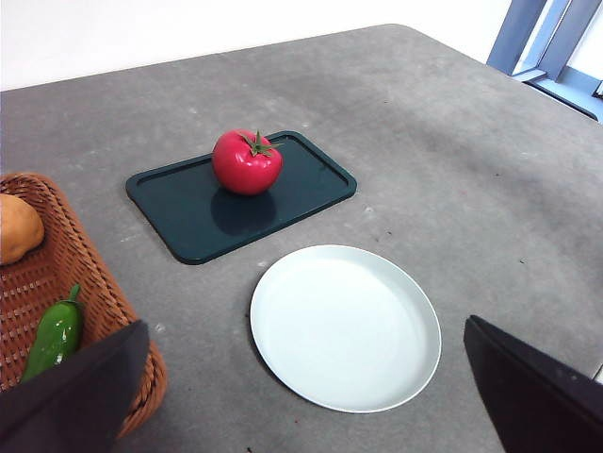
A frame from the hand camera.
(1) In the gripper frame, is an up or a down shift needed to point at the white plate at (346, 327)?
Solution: Down.
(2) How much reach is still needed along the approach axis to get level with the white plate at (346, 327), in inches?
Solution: 10.4in.
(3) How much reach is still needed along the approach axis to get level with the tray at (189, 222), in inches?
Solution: 14.4in.
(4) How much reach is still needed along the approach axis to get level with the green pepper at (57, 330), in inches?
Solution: 7.2in.
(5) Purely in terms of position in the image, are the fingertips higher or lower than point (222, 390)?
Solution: Higher.
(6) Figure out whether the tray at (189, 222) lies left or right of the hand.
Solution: Left.
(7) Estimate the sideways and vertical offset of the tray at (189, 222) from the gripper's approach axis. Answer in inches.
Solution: Left 5.5in / down 3.9in.
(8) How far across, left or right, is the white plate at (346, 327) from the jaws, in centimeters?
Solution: Right 3.7cm.
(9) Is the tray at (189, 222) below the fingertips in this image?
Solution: No.
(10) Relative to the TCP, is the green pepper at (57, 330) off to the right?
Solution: No.
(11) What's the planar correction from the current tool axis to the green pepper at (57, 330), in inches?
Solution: Left 7.8in / down 4.9in.
